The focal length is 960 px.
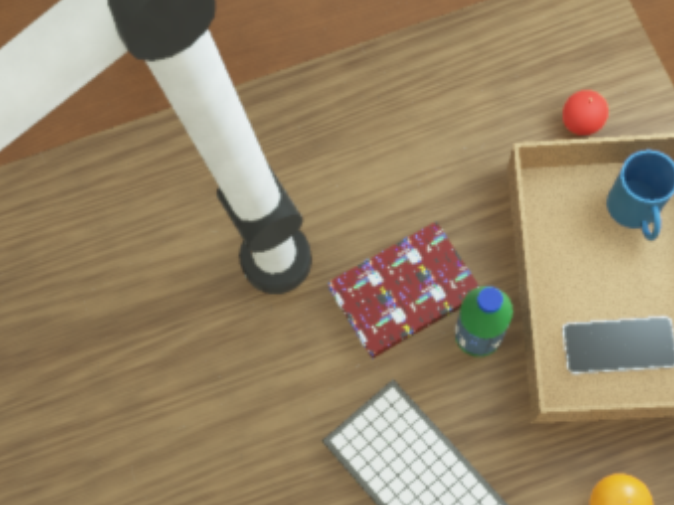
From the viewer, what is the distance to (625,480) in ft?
3.942

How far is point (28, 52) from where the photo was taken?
0.744m

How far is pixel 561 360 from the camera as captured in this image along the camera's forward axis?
1319 millimetres

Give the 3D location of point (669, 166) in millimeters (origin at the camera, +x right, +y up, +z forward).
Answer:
(449, 116, 1323)

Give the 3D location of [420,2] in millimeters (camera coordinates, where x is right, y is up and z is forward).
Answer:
(222, 660, 2623)

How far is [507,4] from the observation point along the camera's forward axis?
1523 millimetres

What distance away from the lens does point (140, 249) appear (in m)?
1.411

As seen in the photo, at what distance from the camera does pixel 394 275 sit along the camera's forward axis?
1351 mm

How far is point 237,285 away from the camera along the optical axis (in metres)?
1.384

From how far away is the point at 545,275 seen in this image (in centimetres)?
136.3

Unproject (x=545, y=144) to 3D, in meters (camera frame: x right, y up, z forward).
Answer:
(0.289, 0.149, 1.355)

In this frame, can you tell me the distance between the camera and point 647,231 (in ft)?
4.421
